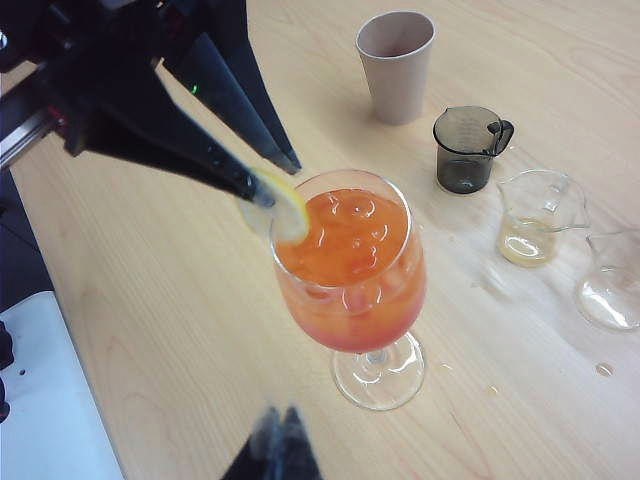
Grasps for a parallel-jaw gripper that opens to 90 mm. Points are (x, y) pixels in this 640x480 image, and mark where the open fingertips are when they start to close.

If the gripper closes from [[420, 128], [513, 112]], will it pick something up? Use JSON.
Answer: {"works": false, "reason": "slips"}

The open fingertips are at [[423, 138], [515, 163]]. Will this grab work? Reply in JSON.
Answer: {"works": true}

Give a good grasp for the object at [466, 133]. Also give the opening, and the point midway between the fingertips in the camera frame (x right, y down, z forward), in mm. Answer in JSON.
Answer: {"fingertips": [[421, 148], [519, 154]], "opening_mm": 88, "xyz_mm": [134, -82, 425]}

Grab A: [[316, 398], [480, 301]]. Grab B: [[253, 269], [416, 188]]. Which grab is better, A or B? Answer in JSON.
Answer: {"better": "B", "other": "misses"}

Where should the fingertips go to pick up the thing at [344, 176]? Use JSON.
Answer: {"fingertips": [[255, 276], [435, 224]]}

